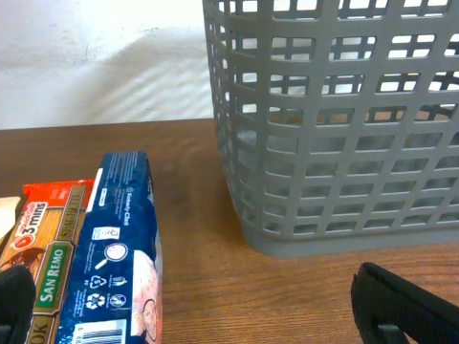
[request] Which side edge, right or left, would the blue packet at 111,311 leave the frame through if it took the shortest horizontal path out?
[reply] left
[request] Is the horizontal gap from the blue packet at 111,311 to the right edge bigger than half the image width?
[reply] yes
